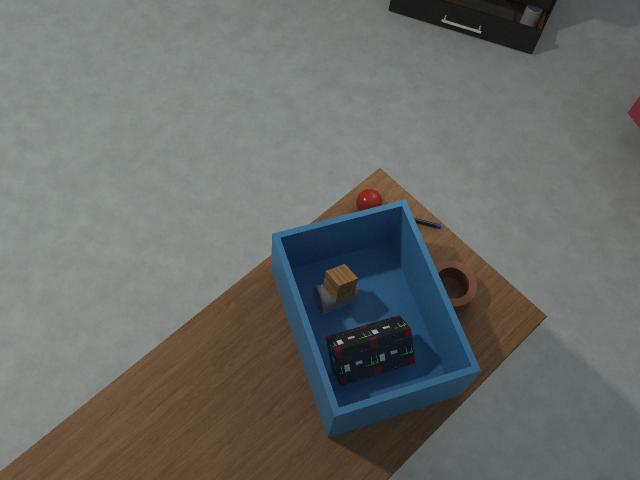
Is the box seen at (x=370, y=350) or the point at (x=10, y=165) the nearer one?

box seen at (x=370, y=350)

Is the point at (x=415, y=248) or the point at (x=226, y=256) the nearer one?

point at (x=415, y=248)

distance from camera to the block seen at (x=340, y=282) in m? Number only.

1.57

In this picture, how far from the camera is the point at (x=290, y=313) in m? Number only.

1.59

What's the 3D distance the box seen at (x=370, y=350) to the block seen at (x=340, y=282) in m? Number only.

0.15

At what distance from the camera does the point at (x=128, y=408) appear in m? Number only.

1.54

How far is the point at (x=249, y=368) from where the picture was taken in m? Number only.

1.59

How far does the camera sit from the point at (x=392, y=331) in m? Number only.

1.54

